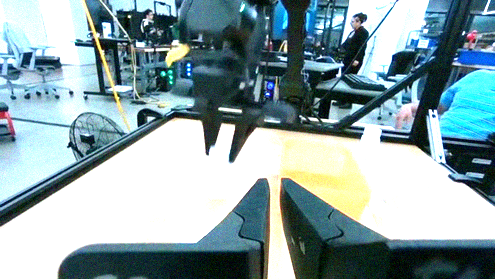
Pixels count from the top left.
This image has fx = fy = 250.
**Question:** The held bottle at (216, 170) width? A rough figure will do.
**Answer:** Edge to edge, the held bottle at (216, 170) spans 39 mm.

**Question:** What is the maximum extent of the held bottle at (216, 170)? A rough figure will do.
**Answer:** The estimate for the length of the held bottle at (216, 170) is 81 mm.

